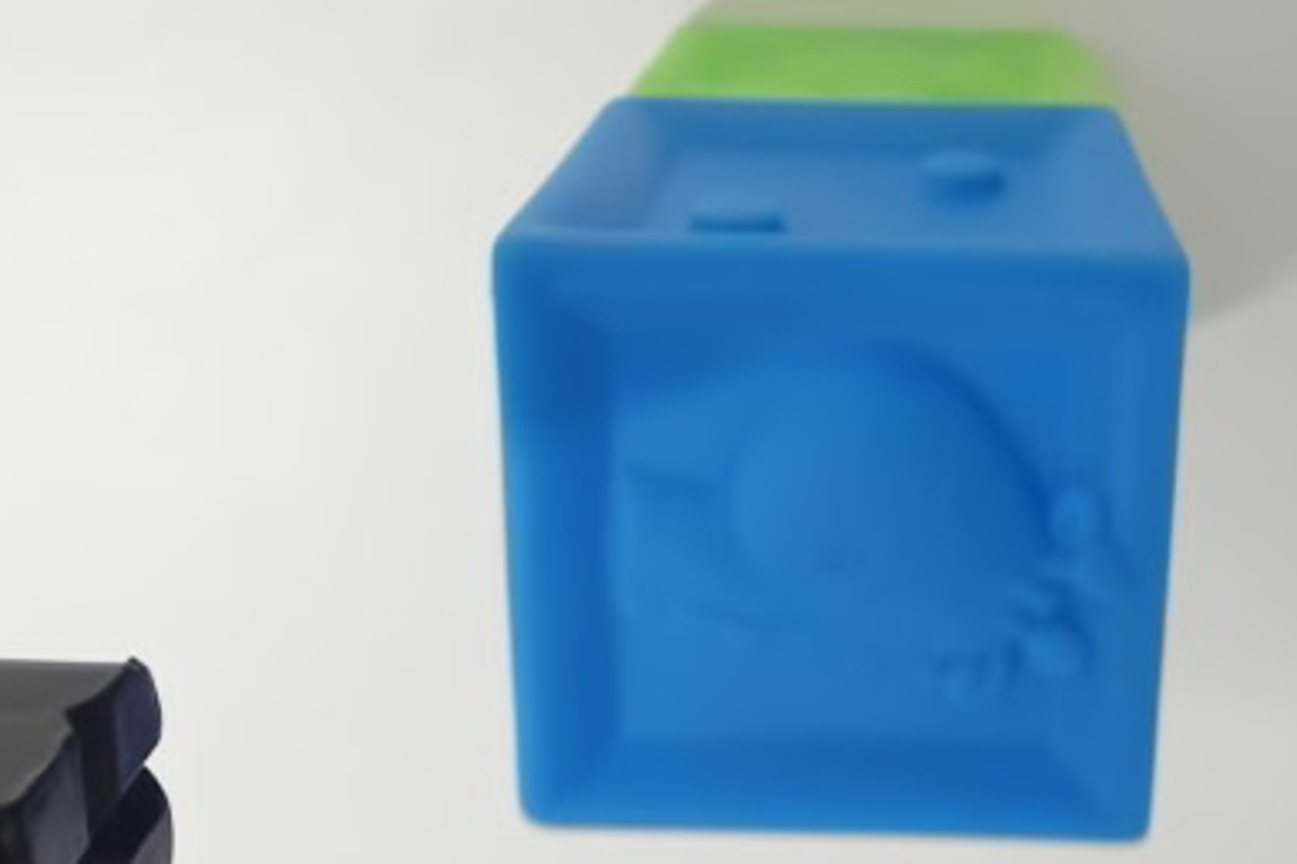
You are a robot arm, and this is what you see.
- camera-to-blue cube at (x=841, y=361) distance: 13.7 cm.
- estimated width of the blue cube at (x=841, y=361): 5.3 cm.
